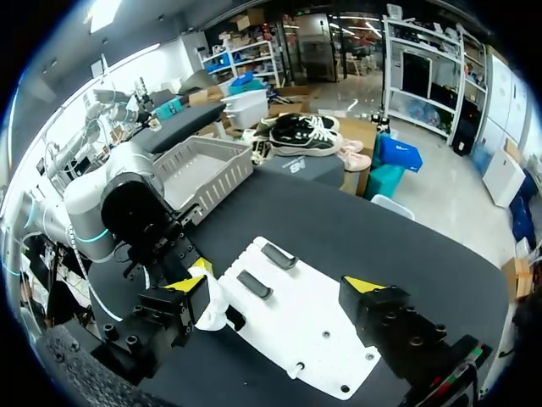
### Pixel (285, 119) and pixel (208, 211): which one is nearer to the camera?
pixel (208, 211)

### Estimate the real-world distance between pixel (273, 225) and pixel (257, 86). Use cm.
253.9

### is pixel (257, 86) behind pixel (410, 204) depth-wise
yep

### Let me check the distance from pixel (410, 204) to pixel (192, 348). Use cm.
161.1

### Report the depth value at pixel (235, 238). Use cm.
35.4

